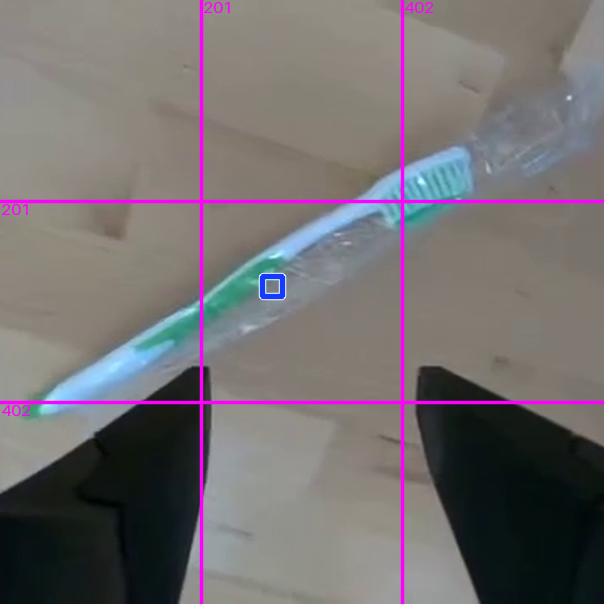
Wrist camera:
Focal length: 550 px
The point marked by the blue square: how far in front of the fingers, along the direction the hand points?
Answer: The point marked by the blue square: 3.3 inches.
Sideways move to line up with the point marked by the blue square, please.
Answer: Roughly 0.4 inches left for the point marked by the blue square.
